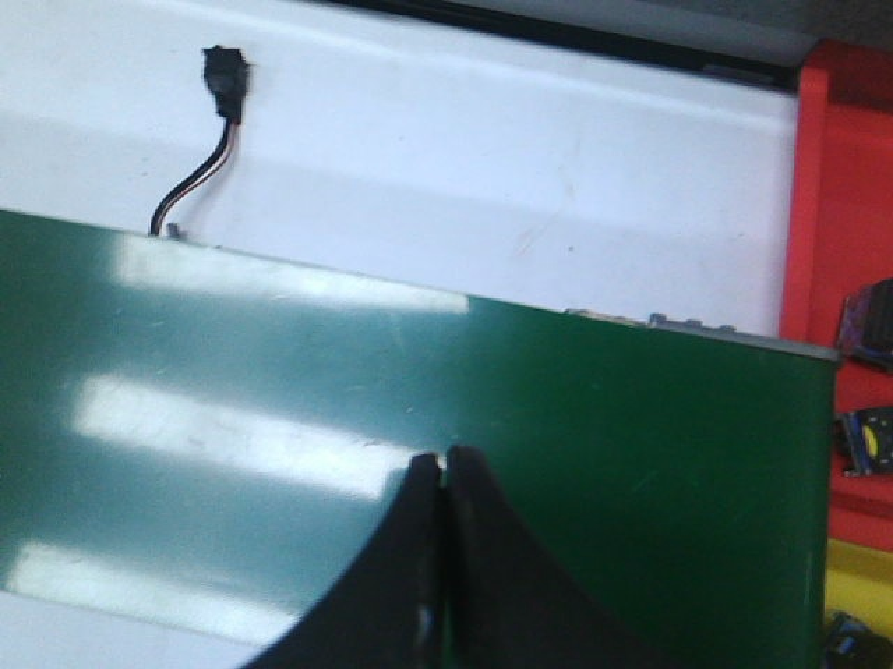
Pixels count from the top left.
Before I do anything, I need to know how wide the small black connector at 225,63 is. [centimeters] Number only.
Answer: 2.1
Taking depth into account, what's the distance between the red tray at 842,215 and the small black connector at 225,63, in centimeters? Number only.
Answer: 33.1
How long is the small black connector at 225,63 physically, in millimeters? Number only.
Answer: 38
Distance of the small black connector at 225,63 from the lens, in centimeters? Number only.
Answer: 36.6
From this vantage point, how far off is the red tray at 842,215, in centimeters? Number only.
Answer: 35.8
